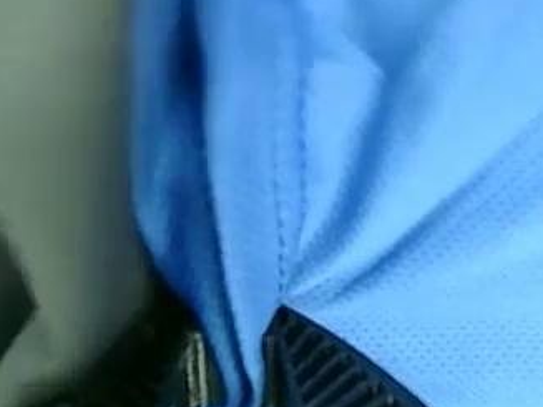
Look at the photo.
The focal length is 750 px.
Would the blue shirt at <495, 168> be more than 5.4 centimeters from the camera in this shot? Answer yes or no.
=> Yes.
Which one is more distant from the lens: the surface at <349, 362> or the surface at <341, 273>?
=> The surface at <341, 273>.
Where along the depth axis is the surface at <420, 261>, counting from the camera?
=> 13.3 centimeters.
